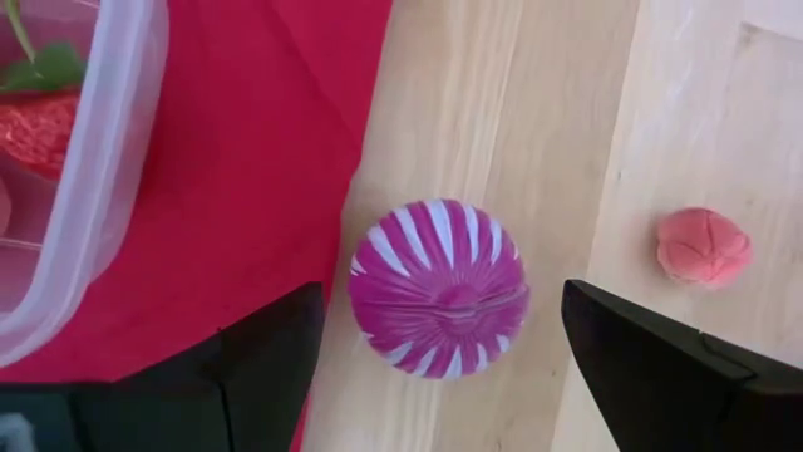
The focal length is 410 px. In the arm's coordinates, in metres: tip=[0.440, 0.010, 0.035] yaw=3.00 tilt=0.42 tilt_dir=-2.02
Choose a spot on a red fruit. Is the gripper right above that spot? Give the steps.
Red fruit: pixel (38, 118)
Spot straight below the gripper: (442, 297)
Offset right in the picture ≈ -0.104 m
Offset up in the picture ≈ 0.046 m
Picture right, in the arm's axes = (cos(yaw), sin(yaw)) = (cos(3.00), sin(3.00)) = (-0.990, 0.141)
Picture up, in the arm's axes = (-sin(yaw), cos(yaw)) = (-0.141, -0.990)
Move = offset right × picture right + offset up × picture up = -0.104 × (-0.990, 0.141) + 0.046 × (-0.141, -0.990) = (0.096, -0.060) m
Target = tip + move = (0.440, 0.010) + (0.096, -0.060) = (0.536, -0.050) m
Length of the move = √(0.096² + (-0.060)²) = 0.113 m
Lined up (within 0.02 m)? 0.113 ≥ 0.02, so no
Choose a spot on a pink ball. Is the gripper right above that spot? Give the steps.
Pink ball: pixel (704, 244)
Spot straight below the gripper: (442, 297)
Offset right in the picture ≈ 0.102 m
Offset up in the picture ≈ 0.016 m
Picture right, in the arm's axes = (cos(yaw), sin(yaw)) = (cos(3.00), sin(3.00)) = (-0.990, 0.141)
Picture up, in the arm's axes = (-sin(yaw), cos(yaw)) = (-0.141, -0.990)
Move = offset right × picture right + offset up × picture up = 0.102 × (-0.990, 0.141) + 0.016 × (-0.141, -0.990) = (-0.103, -0.001) m
Target = tip + move = (0.440, 0.010) + (-0.103, -0.001) = (0.337, 0.009) m
Length of the move = √((-0.103)² + (-0.001)²) = 0.103 m
Lined up (within 0.02 m)? 0.103 ≥ 0.02, so no
